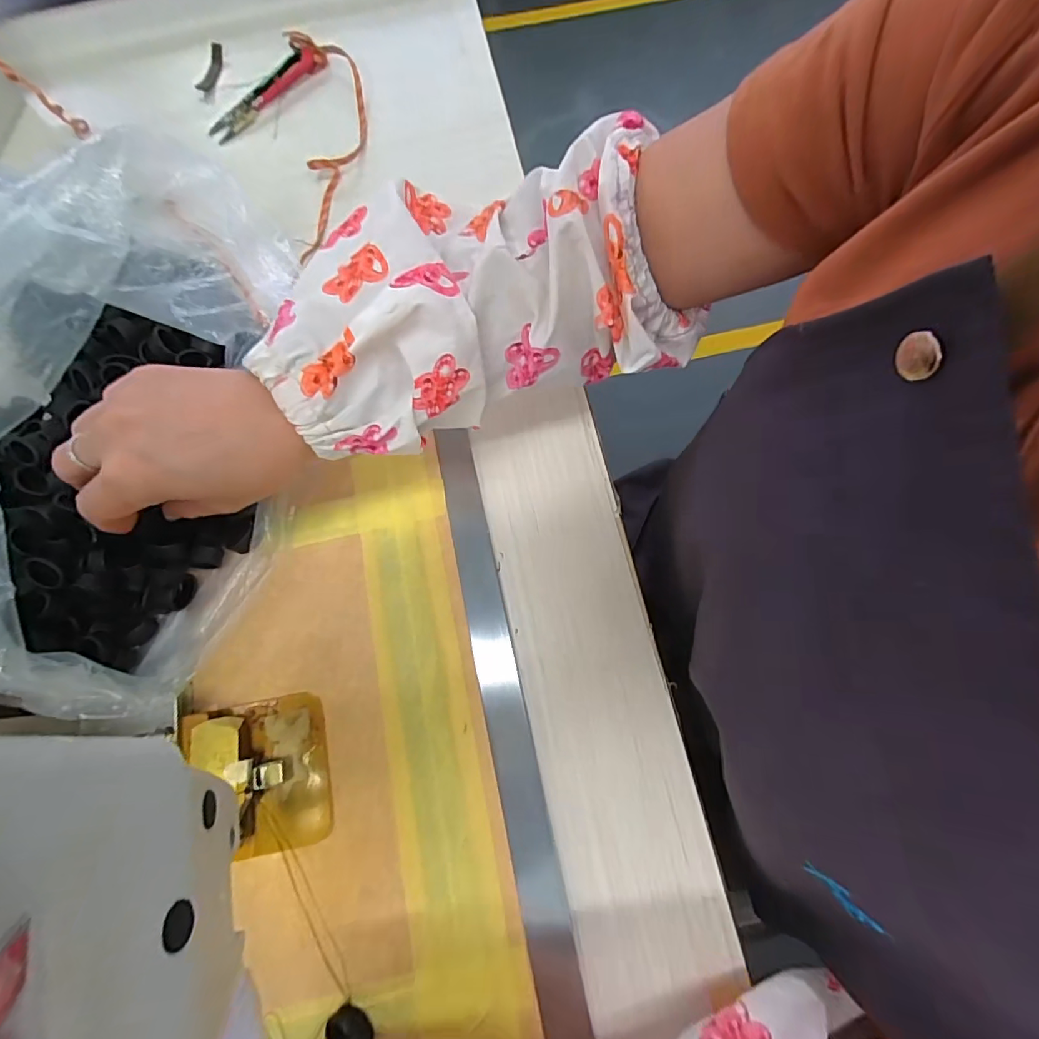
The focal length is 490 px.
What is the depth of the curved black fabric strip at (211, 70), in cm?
39.6
